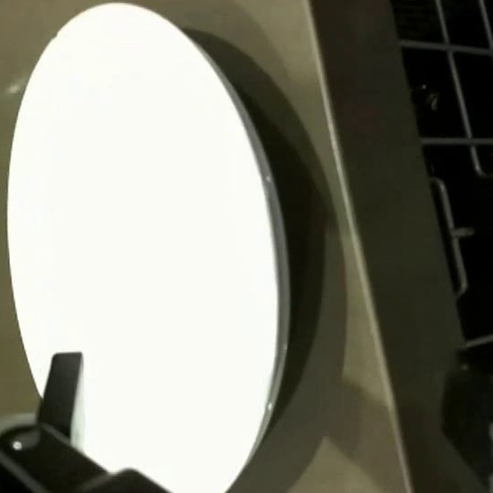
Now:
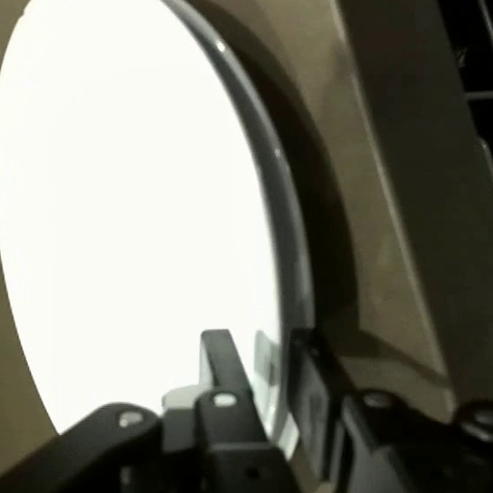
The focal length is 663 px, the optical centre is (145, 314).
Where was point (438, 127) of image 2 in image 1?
[395, 171]
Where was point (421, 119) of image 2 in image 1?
[381, 164]
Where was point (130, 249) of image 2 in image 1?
[124, 252]
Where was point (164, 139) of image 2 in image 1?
[163, 159]
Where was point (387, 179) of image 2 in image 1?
[350, 212]
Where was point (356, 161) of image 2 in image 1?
[326, 194]
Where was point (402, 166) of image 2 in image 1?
[363, 202]
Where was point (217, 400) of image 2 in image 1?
moved
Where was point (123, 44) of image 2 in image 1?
[135, 74]
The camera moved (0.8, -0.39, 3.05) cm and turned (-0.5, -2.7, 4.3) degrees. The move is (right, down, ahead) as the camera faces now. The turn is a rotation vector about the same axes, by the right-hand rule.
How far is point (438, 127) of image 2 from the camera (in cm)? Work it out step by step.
In image 1: (395, 171)
Lens distortion: small
With the camera's turn undone = (395, 171) rotated by (0.5, 2.7, -4.3) degrees = (420, 142)
Parallax in x = 420 - 438 = -18 px
Pixels from centre = 420 - 145 = 275 px
Depth = (focal length * move right - pixels from centre * move ahead) / parallax = (663 * 0.8 - 275 * 3.05) / (-18) = (530.4 - 838.75) / (-18) = -308.35 / (-18) = 17.1 cm
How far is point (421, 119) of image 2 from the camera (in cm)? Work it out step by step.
In image 1: (381, 164)
Lens distortion: small
With the camera's turn undone = (381, 164) rotated by (0.5, 2.7, -4.3) degrees = (405, 136)
Parallax in y = 136 - 119 = 17 px
Pixels from centre = 136 - 314 = -178 px
Depth = (focal length * move down - pixels from centre * move ahead) / parallax = (663 * (-0.39) - (-178) * 3.05) / 17 = (-258.57 - (-542.9)) / 17 = 284.33 / 17 = 16.7 cm
